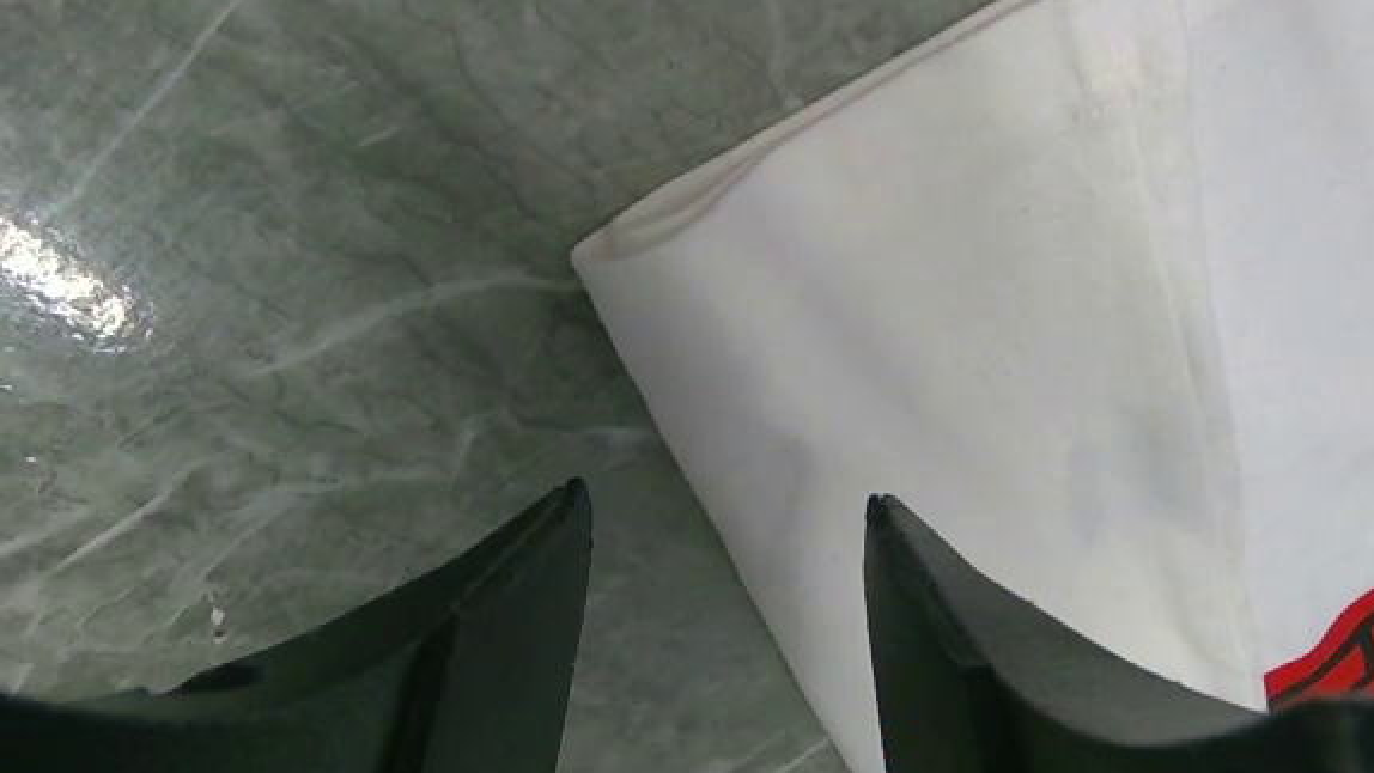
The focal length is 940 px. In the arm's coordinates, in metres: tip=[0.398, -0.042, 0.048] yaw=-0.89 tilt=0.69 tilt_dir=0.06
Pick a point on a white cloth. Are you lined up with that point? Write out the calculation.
White cloth: at (939, 297)
Spot straight below the gripper: (658, 441)
Offset right in the picture: about 0.062 m
Offset up in the picture: about 0.022 m
Picture right, in the arm's axes = (cos(yaw), sin(yaw)) = (cos(-0.89), sin(-0.89)) = (0.629, -0.777)
Picture up, in the arm's axes = (-sin(yaw), cos(yaw)) = (0.777, 0.629)
Move = offset right * picture right + offset up * picture up = 0.062 * (0.629, -0.777) + 0.022 * (0.777, 0.629) = (0.056, -0.034) m
Target = tip + move = (0.398, -0.042) + (0.056, -0.034) = (0.454, -0.076) m
Distance to move = sqrt(0.056^2 + (-0.034)^2) = 0.066 m
Lined up (within 0.02 m)? 0.066 >= 0.02, so no
